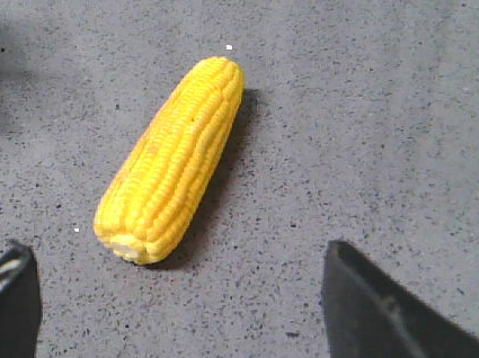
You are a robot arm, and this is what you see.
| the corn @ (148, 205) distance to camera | 0.291 m |
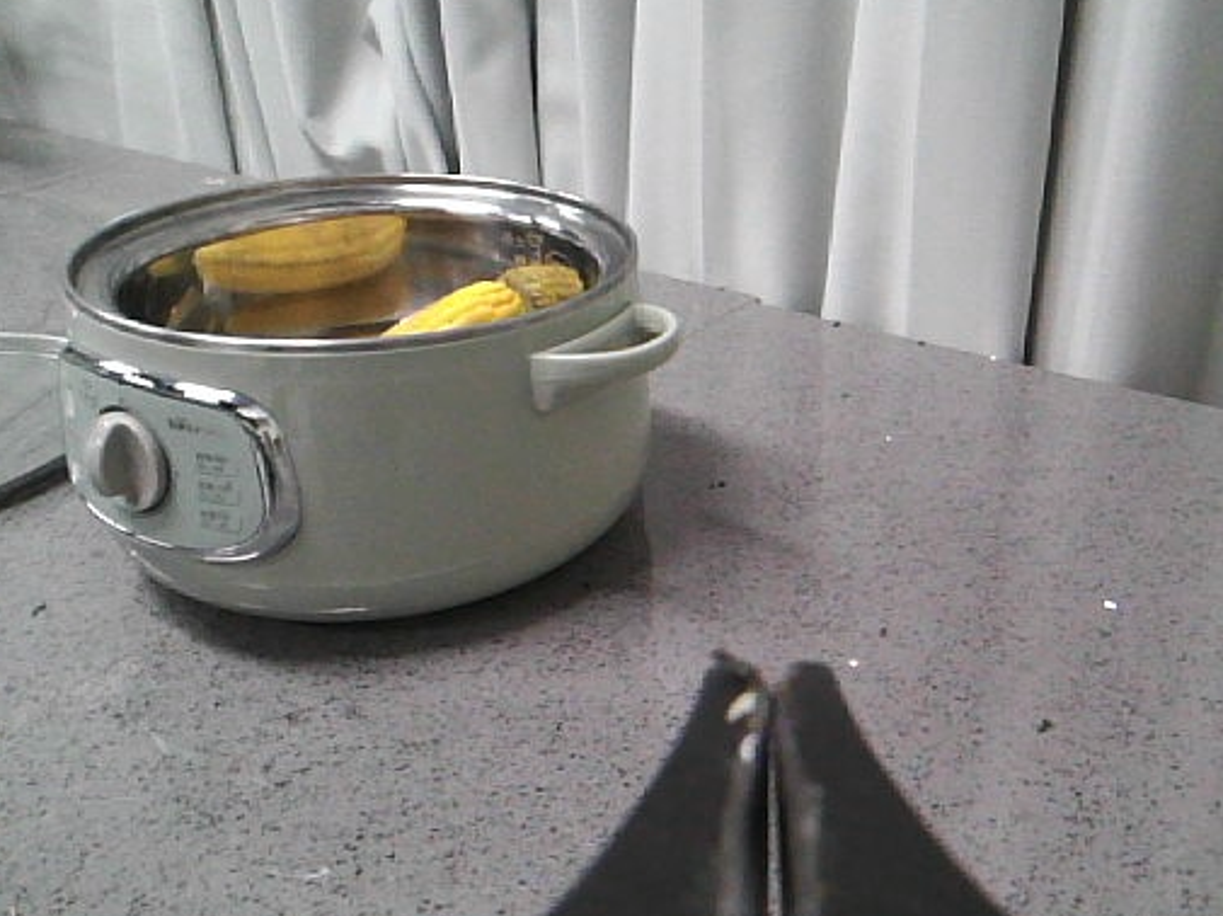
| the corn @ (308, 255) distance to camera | 0.601 m |
